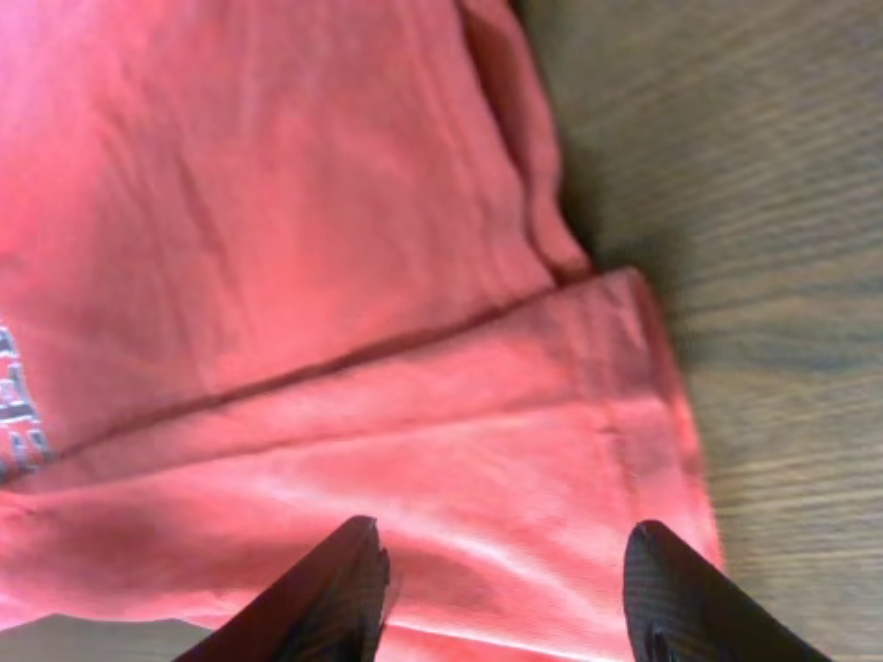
> How much lateral travel brings the tool tip in line with the red fabric at (240, 217)?
(1) right by 88 mm
(2) left by 88 mm
(2) left by 88 mm
> Compute the distance along the gripper's forward axis from the finger tips to the red fabric at (240, 217).
(1) 266 mm
(2) 122 mm
(3) 26 mm
(4) 56 mm
(2) 122 mm
